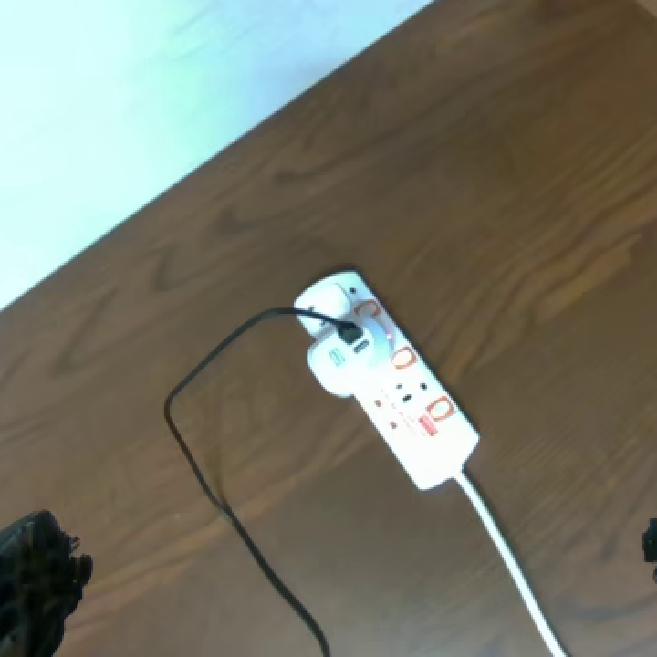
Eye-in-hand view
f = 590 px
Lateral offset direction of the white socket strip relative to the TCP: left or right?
right
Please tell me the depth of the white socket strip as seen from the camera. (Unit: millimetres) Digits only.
498
